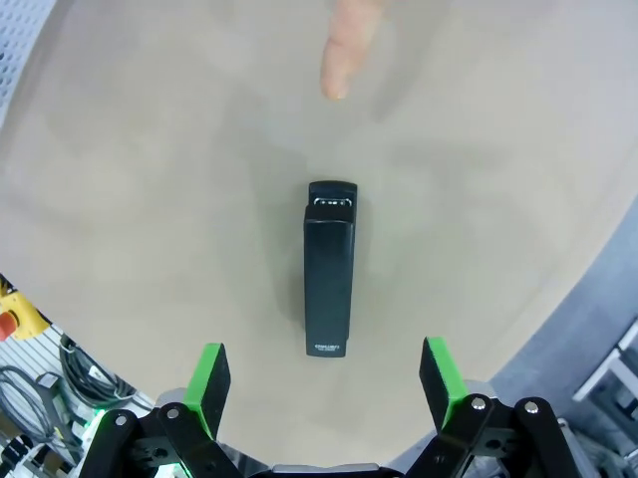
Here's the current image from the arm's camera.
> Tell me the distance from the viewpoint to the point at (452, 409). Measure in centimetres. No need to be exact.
10
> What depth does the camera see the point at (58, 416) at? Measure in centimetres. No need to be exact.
49
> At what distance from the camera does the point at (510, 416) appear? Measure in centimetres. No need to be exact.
9
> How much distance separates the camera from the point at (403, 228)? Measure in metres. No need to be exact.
0.25
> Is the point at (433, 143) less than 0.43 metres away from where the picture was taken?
yes
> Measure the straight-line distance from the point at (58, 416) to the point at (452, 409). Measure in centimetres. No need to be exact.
71
